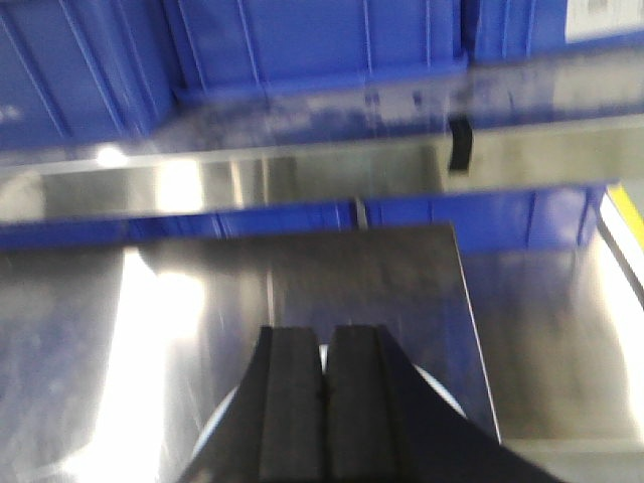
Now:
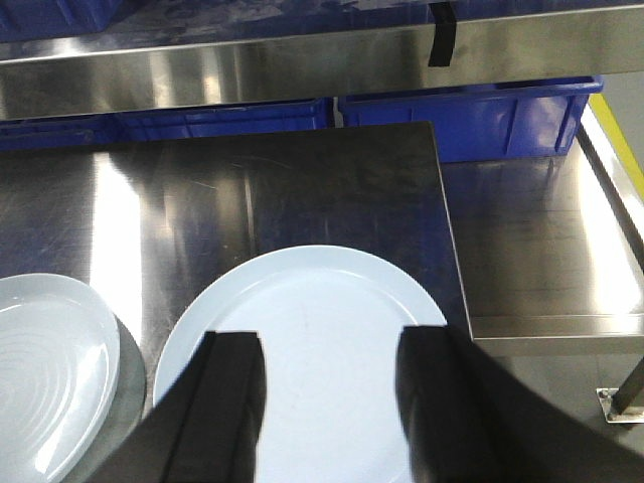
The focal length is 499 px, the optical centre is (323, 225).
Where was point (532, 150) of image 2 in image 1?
[554, 241]
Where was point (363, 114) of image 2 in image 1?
[384, 207]
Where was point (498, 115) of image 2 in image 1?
[517, 205]
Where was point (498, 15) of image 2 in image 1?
[513, 129]
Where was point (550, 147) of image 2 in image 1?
[572, 239]
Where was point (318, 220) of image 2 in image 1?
[342, 320]
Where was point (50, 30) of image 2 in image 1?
[101, 134]
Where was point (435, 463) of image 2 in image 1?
on the gripper
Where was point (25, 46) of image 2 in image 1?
[77, 149]
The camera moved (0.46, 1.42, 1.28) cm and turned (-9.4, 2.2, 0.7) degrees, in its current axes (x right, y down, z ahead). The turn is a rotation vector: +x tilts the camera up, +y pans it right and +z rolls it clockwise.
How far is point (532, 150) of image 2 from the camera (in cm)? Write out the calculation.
Same point in image 1: (554, 241)
Lens distortion: small
Without the rotation = (554, 241) rotated by (9.4, -2.2, -0.7) degrees = (533, 156)
Parallax in y = 156 - 150 = 6 px, too small to triangulate
Depth ~ 101.8 cm
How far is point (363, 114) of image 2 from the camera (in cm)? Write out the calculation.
Same point in image 1: (384, 207)
Lens distortion: small
Without the rotation = (384, 207) rotated by (9.4, -2.2, -0.7) degrees = (365, 123)
Parallax in y = 123 - 114 = 9 px, too small to triangulate
Depth ~ 85.6 cm
